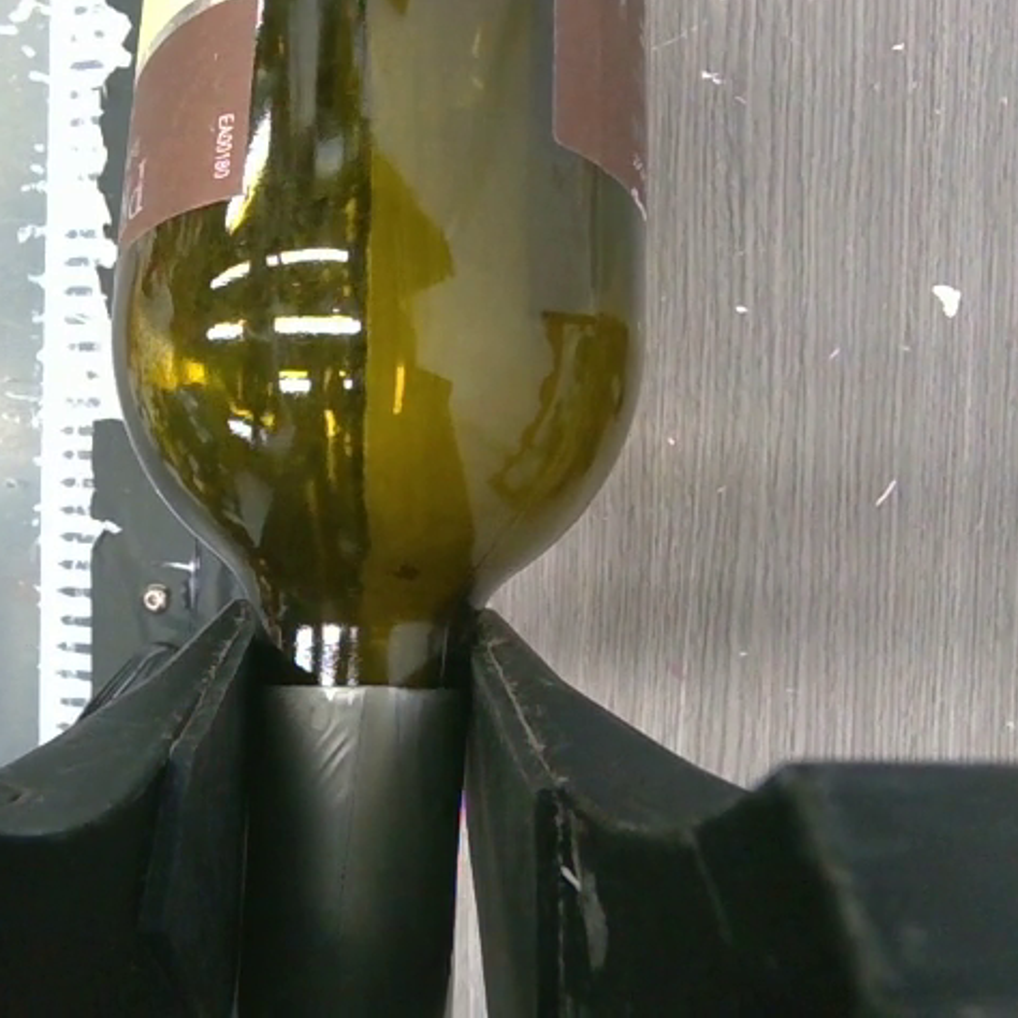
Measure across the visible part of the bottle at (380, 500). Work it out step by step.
Real span ≈ 5.6 cm
Opposite edges: (164, 500), (589, 500)
Apparent span = 589 − 164 = 425 px
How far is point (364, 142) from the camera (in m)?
0.10
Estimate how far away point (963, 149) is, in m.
0.29
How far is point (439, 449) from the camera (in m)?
0.10
